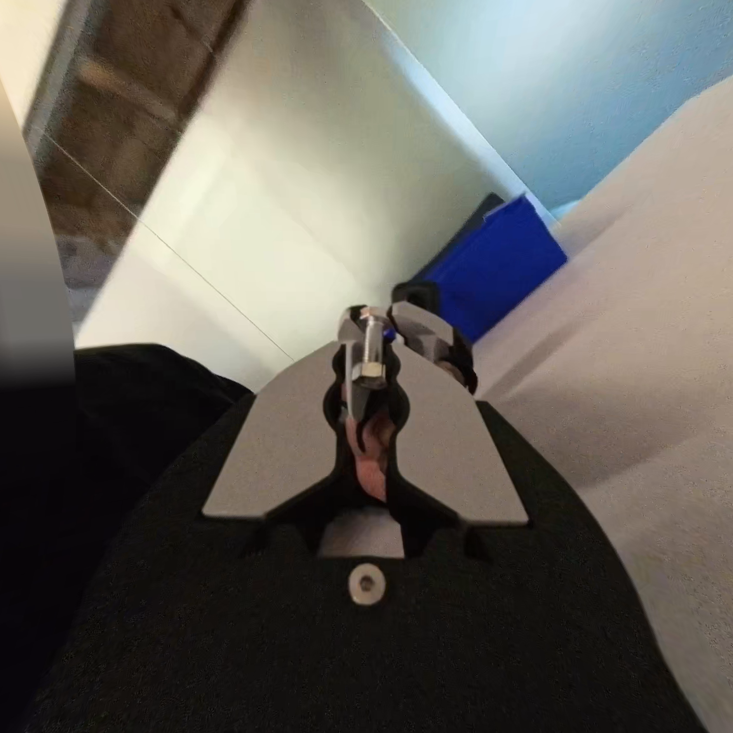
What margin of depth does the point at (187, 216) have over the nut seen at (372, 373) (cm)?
122.3 centimetres
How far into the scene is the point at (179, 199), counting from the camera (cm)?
134.3 centimetres
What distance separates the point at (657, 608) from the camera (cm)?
11.0 centimetres
